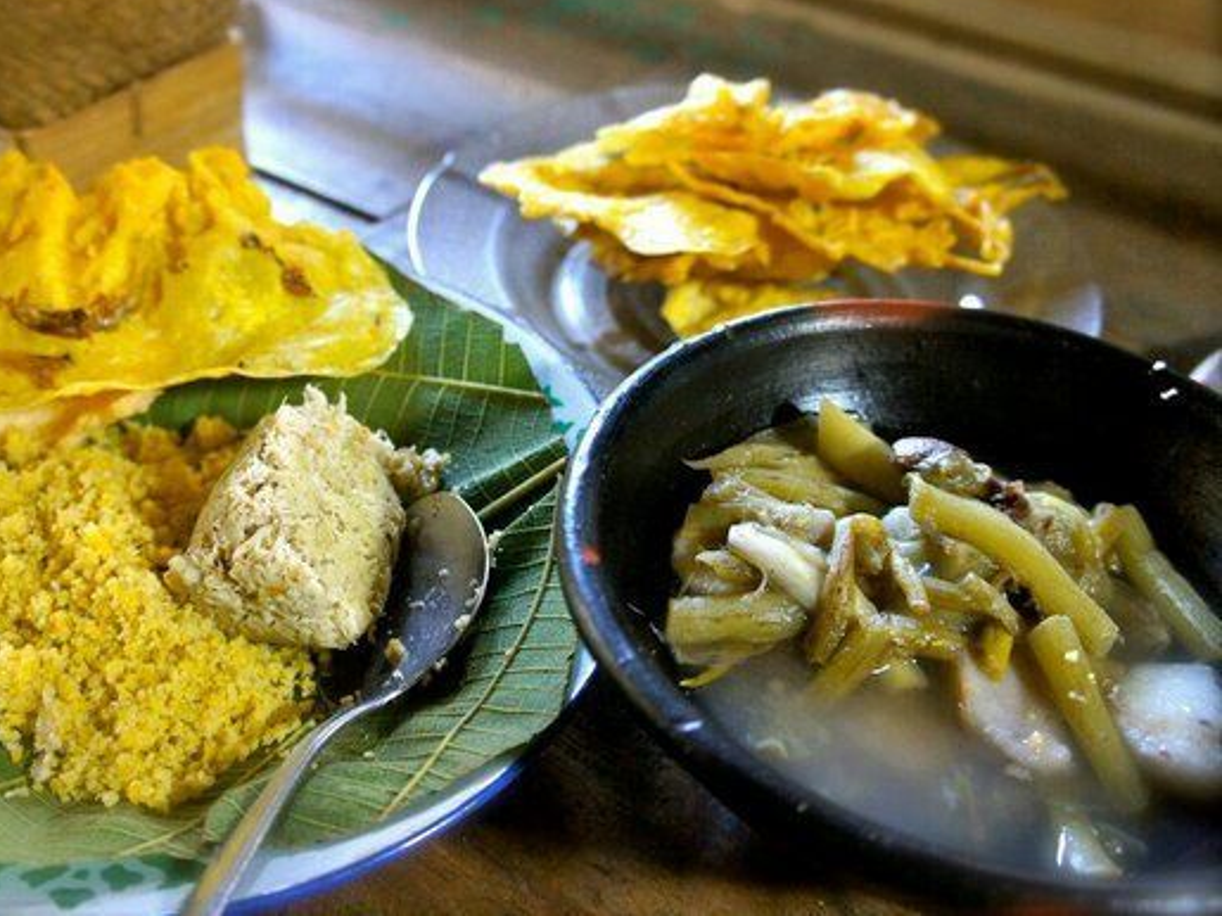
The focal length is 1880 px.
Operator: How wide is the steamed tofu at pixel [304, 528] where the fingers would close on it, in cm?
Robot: 4.6
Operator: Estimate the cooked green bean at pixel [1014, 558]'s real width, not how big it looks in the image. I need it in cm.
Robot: 0.9
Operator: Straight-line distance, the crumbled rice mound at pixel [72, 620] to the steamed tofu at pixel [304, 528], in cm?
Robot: 5.7
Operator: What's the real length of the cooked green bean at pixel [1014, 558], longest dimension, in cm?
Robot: 5.5
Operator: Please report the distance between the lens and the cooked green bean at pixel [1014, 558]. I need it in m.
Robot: 0.405
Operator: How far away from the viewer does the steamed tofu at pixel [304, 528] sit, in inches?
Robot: 17.1
